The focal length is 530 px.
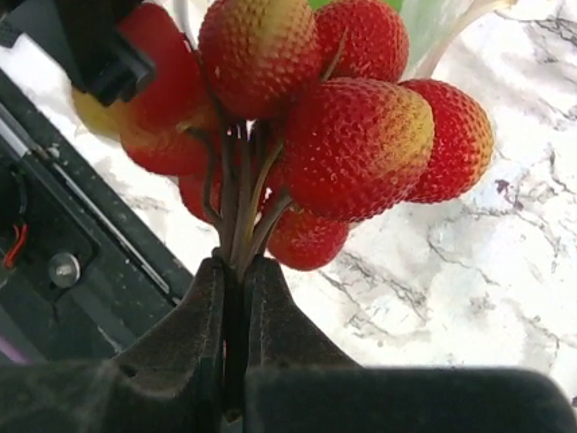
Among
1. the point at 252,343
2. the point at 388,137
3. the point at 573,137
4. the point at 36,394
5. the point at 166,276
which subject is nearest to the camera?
the point at 36,394

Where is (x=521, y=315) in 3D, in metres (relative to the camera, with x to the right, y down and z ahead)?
(0.157, 0.067, 0.362)

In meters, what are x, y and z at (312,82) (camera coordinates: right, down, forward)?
(0.006, -0.035, 0.136)

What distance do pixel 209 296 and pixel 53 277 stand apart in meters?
0.38

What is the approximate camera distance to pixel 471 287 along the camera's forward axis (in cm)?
36.8

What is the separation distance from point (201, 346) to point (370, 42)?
101mm

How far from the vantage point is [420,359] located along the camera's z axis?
38.1 cm

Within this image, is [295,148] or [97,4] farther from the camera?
[295,148]

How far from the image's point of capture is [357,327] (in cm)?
39.0

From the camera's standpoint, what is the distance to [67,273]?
0.44 metres

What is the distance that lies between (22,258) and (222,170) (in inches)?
14.91

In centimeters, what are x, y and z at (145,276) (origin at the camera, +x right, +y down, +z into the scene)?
(-11.7, 4.9, 43.1)

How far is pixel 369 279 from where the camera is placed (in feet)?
1.26

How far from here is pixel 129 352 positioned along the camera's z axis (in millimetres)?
83

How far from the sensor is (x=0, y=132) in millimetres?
454

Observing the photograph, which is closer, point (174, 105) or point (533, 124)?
point (174, 105)

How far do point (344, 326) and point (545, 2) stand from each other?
25.8 centimetres

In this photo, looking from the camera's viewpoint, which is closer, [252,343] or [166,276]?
[252,343]

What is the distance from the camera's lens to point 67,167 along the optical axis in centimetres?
44.0

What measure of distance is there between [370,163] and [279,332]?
0.05 meters

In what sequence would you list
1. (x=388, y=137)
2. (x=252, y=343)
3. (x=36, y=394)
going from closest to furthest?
(x=36, y=394)
(x=252, y=343)
(x=388, y=137)

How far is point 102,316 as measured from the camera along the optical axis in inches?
17.37
